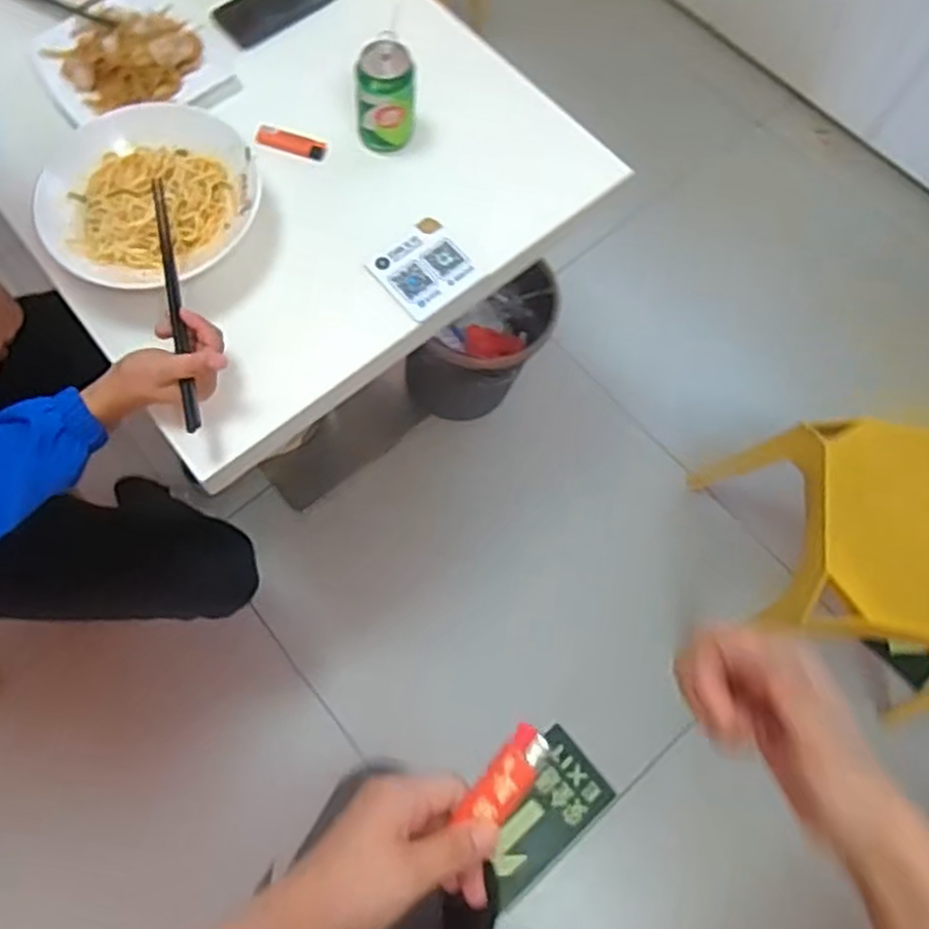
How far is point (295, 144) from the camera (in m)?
0.914
